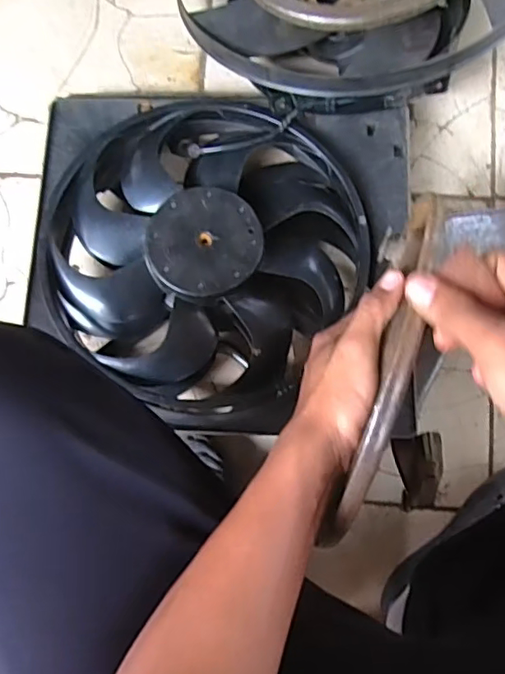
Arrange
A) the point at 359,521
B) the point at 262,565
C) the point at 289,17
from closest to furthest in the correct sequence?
the point at 262,565 → the point at 289,17 → the point at 359,521

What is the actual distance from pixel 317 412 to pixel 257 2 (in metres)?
0.513

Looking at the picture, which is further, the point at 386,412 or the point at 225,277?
the point at 225,277

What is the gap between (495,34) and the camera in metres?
0.612

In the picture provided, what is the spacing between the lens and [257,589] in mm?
324

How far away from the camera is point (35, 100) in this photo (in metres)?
0.754

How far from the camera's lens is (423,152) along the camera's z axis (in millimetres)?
740

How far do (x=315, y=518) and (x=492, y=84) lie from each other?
2.162ft

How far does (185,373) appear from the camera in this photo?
0.638m

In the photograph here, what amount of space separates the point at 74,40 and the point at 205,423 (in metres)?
0.550

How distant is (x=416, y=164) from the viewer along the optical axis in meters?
0.737

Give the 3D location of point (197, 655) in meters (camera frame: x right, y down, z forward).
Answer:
(-0.029, 0.169, 0.301)

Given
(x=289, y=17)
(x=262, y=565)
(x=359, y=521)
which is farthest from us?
(x=359, y=521)

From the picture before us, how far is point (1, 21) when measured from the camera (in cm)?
75.7

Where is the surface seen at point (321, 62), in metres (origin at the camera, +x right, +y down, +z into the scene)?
(0.089, -0.355, 0.722)

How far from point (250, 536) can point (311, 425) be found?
3.16 inches

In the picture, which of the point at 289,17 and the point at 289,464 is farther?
the point at 289,17

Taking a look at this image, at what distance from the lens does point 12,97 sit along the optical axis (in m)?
0.755

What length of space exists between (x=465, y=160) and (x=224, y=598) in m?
0.642

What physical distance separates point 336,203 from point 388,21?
0.202 meters

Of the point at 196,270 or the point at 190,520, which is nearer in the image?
the point at 190,520

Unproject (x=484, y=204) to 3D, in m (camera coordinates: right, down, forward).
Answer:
(0.305, -0.174, 0.738)

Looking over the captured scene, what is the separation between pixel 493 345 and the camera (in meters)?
0.308
